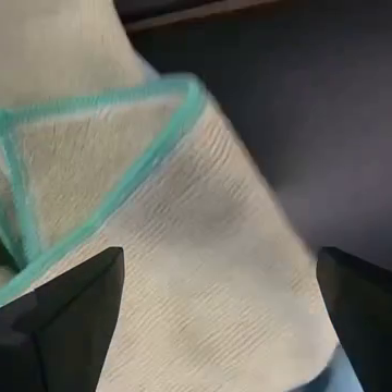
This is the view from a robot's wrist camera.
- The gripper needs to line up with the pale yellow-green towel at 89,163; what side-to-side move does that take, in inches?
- The left/right displacement of the pale yellow-green towel at 89,163 relative to the tool tip is 1.9in left.
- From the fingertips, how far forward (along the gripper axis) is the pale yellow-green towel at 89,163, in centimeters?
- Depth-wise, along the approach, the pale yellow-green towel at 89,163 lies in front of the fingers by 3.0cm.
